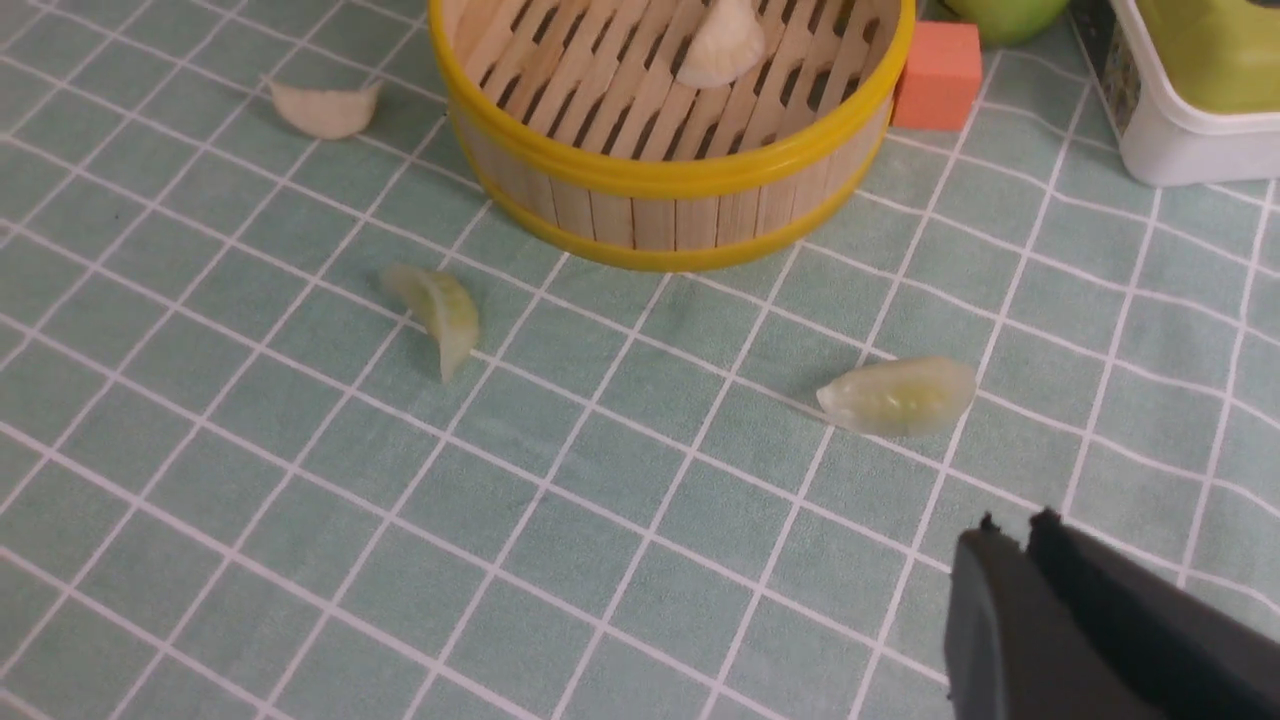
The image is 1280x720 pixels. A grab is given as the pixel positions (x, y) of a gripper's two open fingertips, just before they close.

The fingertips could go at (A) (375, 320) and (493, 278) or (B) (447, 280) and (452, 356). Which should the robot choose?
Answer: A

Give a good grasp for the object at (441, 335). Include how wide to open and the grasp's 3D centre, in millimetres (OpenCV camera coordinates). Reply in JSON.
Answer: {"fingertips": [[399, 337], [491, 287]], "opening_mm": 46, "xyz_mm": [-96, -29, 409]}

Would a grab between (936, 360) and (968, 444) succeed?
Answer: Yes

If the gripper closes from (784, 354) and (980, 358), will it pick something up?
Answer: No

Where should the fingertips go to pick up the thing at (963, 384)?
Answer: [[883, 353], [890, 451]]

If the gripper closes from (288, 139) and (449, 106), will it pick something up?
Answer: No

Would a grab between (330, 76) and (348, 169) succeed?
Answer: Yes

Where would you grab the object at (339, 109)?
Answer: [[253, 125], [410, 112]]

